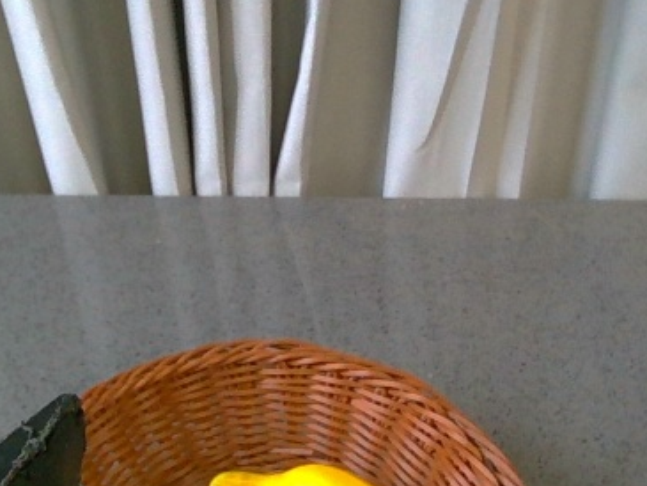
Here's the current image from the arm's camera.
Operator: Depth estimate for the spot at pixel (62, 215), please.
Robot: Approx. 24.3 inches
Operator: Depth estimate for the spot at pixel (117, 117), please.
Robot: Approx. 25.3 inches
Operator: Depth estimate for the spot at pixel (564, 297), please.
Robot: Approx. 19.9 inches
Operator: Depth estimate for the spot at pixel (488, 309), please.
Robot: Approx. 19.5 inches
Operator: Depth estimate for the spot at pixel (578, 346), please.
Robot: Approx. 18.1 inches
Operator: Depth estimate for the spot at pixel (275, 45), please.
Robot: Approx. 22.5 inches
